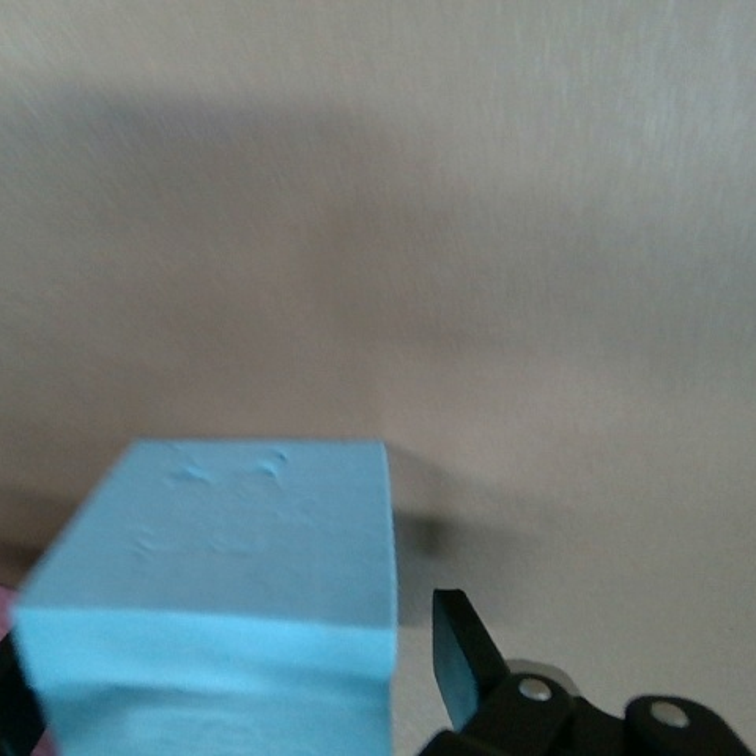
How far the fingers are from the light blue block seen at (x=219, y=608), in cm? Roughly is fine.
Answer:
7 cm, roughly.
